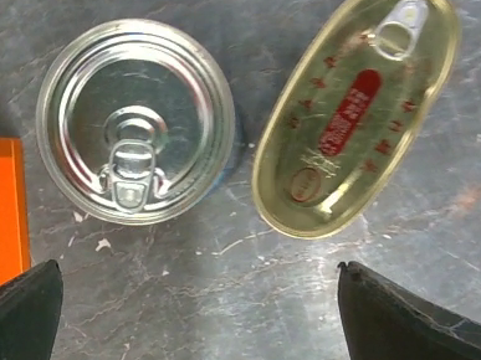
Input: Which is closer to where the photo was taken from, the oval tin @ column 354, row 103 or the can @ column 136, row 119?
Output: The can is nearer.
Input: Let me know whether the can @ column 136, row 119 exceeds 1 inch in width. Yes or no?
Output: Yes.
